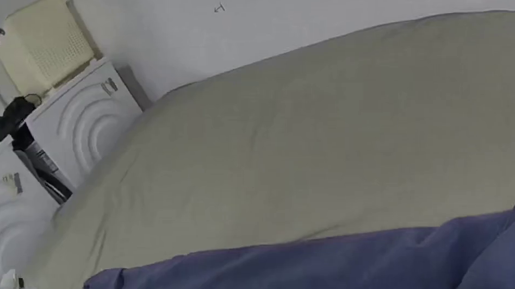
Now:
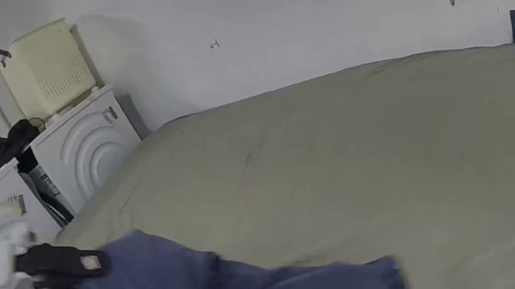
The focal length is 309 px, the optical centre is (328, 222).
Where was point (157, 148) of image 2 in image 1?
[158, 120]
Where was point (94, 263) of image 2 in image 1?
moved
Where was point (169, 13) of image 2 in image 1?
out of view
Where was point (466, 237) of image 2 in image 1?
out of view
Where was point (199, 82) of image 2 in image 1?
[202, 49]
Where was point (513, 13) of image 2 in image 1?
out of view
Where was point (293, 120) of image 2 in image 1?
[307, 81]
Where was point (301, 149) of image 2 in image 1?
[318, 108]
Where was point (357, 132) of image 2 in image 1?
[381, 90]
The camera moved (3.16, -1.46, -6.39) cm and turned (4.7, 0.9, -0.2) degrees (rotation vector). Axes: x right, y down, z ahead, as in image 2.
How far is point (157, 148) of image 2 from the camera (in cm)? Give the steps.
Match in image 1: (158, 120)
Lens distortion: too large to triangulate
Depth by eye ≈ 107.4 cm
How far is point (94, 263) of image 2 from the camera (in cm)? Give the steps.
Match in image 1: it moved, so can't triangulate
Depth by eye ≈ 31.4 cm
